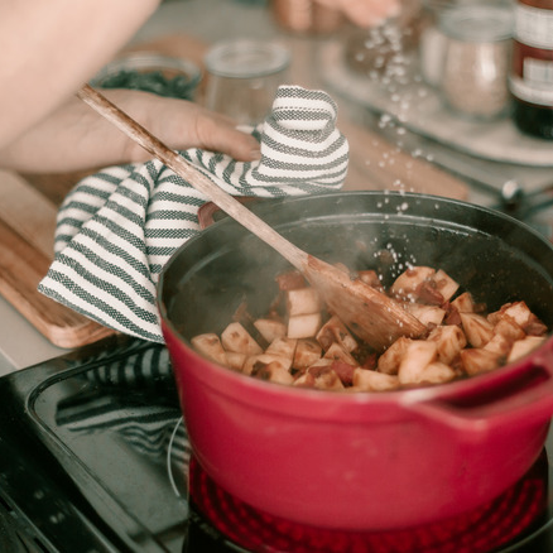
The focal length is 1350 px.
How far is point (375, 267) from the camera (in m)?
0.919
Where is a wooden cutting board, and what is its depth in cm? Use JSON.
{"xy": [33, 202], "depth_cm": 107.0}
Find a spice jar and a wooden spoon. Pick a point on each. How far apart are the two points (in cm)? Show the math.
Spice jar: at (476, 59), depth ≈ 117.4 cm
Wooden spoon: at (317, 272), depth ≈ 83.0 cm
Offset across the image ≈ 22.1 cm
Depth offset = 117.4 - 83.0 = 34.4 cm
Distance = √(offset across the image² + depth offset²) = √(22.1² + 34.4²) = 40.9 cm
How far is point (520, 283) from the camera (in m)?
0.849
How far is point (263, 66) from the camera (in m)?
1.194
